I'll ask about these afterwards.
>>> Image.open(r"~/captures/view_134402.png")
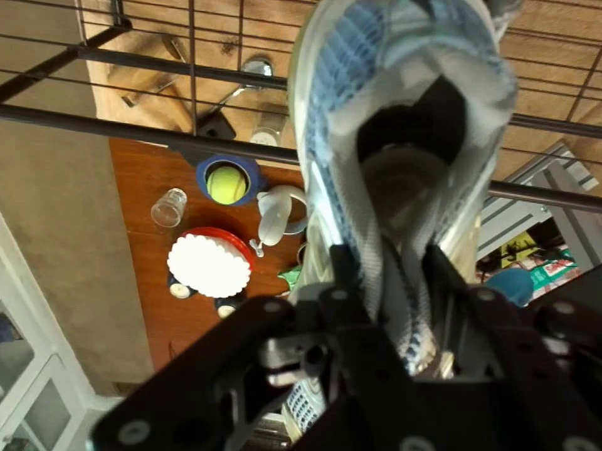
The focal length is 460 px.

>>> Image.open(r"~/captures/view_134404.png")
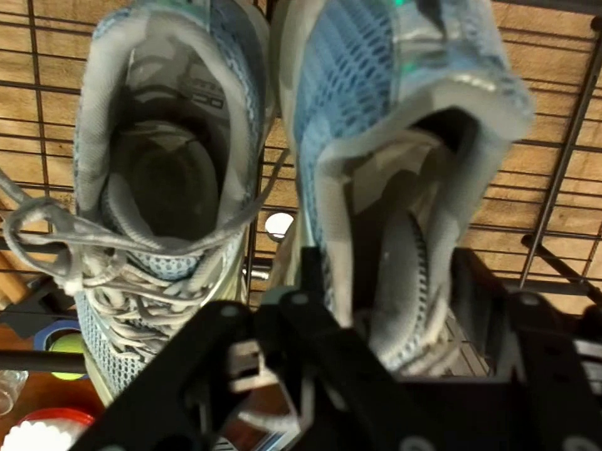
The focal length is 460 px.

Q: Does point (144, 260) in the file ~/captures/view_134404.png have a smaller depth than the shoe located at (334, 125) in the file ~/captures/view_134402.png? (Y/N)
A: N
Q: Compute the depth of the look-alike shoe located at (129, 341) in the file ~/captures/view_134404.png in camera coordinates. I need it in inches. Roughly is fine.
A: ~9 inches
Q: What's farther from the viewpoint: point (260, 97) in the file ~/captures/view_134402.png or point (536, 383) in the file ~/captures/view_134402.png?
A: point (260, 97) in the file ~/captures/view_134402.png
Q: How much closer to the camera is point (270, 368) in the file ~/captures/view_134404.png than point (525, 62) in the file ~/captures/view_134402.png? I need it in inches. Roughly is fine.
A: 20 inches
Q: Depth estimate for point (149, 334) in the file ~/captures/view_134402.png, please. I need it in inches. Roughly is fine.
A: ~43 inches
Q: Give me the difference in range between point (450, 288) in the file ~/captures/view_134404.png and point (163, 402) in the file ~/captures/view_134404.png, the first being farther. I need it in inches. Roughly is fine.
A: ~3 inches
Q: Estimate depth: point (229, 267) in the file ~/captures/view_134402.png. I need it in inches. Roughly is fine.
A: ~32 inches
